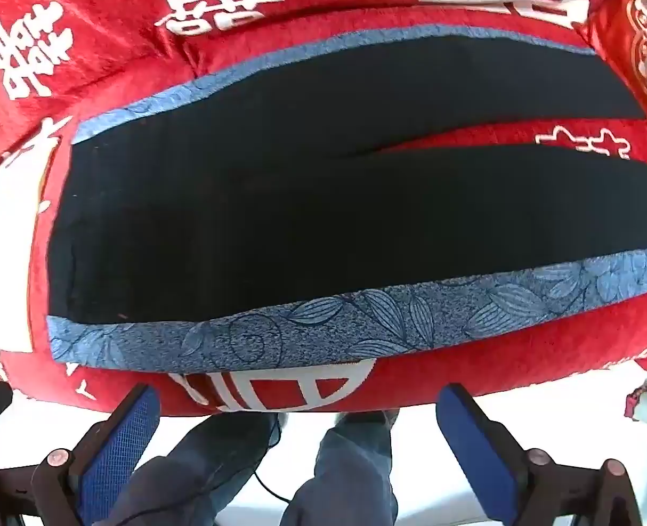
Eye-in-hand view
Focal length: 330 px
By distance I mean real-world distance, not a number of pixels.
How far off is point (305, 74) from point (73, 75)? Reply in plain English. Taking depth into account, point (73, 75) and point (305, 74) are 37.7 cm apart.
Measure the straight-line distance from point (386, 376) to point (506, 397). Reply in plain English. Straight-line distance, point (386, 376) to point (506, 397): 60.0 cm.
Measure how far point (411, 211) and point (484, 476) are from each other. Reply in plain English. Between point (411, 211) and point (484, 476), the distance is 22.0 cm.
